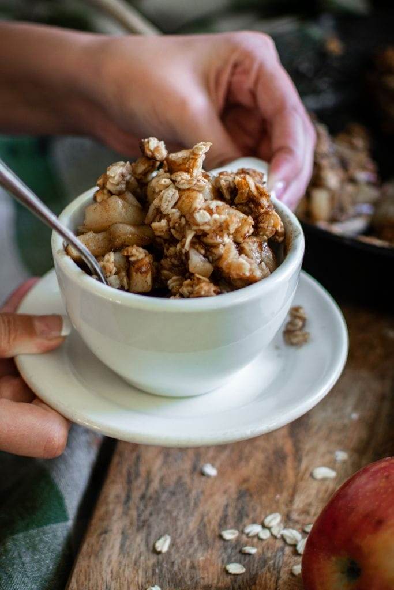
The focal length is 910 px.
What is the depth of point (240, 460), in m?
0.449
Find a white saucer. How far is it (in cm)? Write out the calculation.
Position in the image: (199, 414)
Endpoints: (31, 388), (338, 376)
Apparent size = √((338 - 31)² + (388 - 376)²) = 307 px
Real size ≈ 14.3 cm
Distance from the camera = focal length · real size / apparent size = 910 · 14.3 / 307 = 42.4 cm
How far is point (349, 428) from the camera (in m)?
0.467
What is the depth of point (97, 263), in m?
0.394
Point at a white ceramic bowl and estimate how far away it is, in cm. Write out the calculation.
Position in the image: (177, 324)
Endpoints: (73, 322), (288, 310)
Apparent size = √((288 - 73)² + (322 - 310)²) = 215 px
Real size ≈ 9.2 cm
Distance from the camera = focal length · real size / apparent size = 910 · 9.2 / 215 = 38.9 cm
